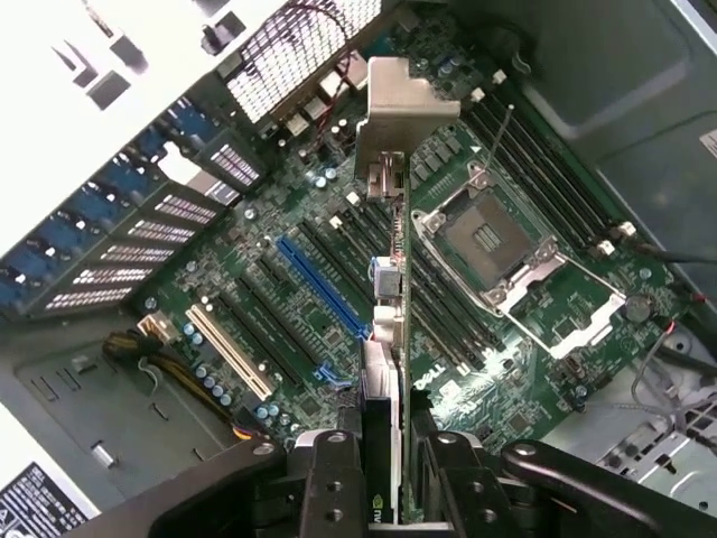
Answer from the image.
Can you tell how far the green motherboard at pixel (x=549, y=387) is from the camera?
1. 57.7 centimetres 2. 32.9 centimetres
2.
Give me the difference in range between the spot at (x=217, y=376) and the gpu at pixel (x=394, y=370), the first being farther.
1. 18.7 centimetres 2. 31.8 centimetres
1.
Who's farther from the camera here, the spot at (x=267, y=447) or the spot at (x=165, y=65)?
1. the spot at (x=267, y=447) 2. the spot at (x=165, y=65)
2.
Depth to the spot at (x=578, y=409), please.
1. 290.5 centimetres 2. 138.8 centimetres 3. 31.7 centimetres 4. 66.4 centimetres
3.
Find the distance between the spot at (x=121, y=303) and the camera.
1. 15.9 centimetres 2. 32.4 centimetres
2.
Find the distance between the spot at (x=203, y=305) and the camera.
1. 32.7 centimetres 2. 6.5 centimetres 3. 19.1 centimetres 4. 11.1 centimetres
1.
